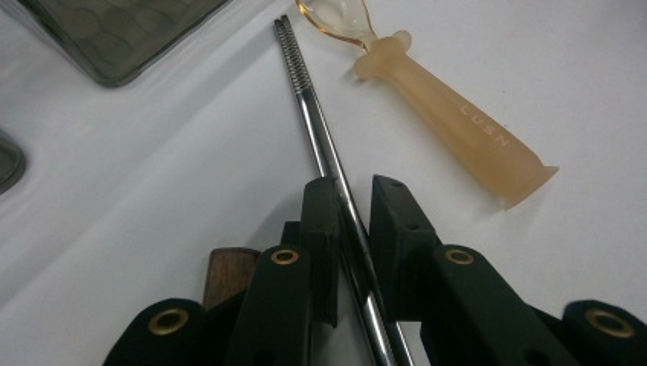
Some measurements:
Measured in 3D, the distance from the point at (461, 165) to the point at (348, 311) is 7 centimeters.
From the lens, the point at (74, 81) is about 13 centimeters away.
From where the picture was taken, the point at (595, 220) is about 12 centimeters away.
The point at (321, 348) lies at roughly 10 centimeters from the camera.
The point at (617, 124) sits 13 centimeters from the camera.
